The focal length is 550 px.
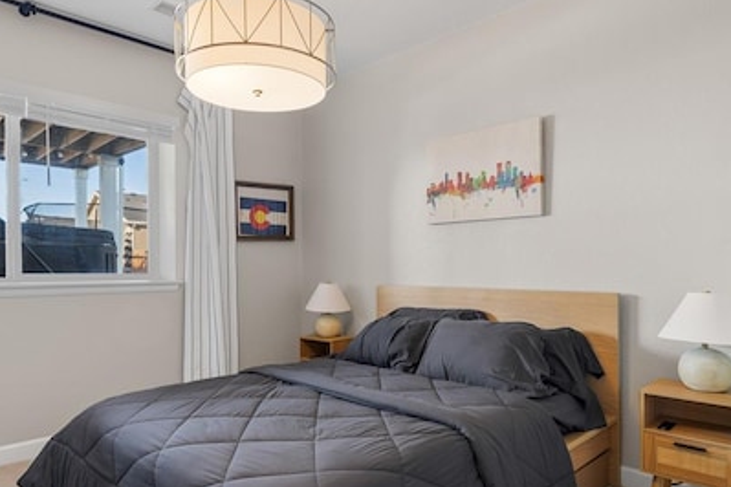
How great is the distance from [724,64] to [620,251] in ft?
2.96

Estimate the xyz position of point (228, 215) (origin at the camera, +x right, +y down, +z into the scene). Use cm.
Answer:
(-96, -19, 393)

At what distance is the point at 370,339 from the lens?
3.07 meters

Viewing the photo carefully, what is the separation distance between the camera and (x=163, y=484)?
155 centimetres

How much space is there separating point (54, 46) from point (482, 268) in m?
2.81

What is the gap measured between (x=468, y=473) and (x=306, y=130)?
339 centimetres

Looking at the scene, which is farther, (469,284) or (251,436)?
(469,284)

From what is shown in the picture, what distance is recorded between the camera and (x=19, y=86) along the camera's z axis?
319 centimetres

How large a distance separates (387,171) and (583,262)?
1.55 metres

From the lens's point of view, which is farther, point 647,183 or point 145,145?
point 145,145

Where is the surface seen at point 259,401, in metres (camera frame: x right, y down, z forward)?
(-0.42, 0.63, 2.15)

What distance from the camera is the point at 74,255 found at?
11.4 feet

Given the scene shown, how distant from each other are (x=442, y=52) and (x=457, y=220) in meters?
1.09

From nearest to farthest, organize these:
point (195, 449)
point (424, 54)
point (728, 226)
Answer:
point (195, 449) < point (728, 226) < point (424, 54)

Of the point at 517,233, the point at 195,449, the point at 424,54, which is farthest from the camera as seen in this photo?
the point at 424,54

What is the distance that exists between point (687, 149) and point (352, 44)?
84.5 inches

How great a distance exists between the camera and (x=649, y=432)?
218 centimetres

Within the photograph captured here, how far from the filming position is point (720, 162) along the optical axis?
238 cm

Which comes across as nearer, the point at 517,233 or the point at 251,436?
the point at 251,436

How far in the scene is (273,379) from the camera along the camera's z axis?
8.48 feet

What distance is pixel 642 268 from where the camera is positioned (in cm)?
259

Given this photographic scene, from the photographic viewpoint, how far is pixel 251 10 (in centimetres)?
177

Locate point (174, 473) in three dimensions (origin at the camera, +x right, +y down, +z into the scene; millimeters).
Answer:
(-547, 664, 1548)
